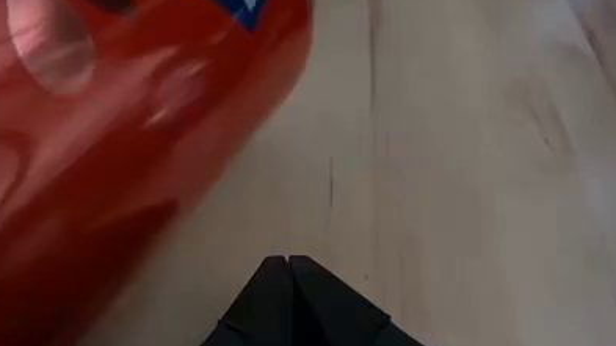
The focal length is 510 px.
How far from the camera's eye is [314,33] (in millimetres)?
200

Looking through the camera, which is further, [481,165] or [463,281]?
[481,165]

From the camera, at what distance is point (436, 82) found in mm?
215

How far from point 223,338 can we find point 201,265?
0.05m

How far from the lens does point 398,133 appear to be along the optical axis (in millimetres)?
181

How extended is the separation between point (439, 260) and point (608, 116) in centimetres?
15.8

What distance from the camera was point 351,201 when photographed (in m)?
0.15

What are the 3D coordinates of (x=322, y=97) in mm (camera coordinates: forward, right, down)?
(177, 4, -25)

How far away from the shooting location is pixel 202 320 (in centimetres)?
10.8

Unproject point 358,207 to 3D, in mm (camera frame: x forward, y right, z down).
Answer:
(151, 14, 10)

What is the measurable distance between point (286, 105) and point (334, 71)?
33mm

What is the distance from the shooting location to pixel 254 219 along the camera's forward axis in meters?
0.13

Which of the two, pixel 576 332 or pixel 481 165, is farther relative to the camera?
pixel 481 165

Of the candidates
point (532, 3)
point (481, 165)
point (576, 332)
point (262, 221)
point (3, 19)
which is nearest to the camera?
point (3, 19)

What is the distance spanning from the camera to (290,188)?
0.472 ft

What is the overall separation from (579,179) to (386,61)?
87 millimetres

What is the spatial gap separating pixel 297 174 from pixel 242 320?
7.8 centimetres

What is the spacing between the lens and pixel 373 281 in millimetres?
136

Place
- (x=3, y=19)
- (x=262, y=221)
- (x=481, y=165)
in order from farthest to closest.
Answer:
(x=481, y=165) > (x=262, y=221) > (x=3, y=19)

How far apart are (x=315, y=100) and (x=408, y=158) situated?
0.118 ft

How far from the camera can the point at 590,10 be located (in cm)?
34.9

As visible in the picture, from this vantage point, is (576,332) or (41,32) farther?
(576,332)

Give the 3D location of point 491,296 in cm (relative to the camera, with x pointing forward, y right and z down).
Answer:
(15.0, 5.1, 3.5)
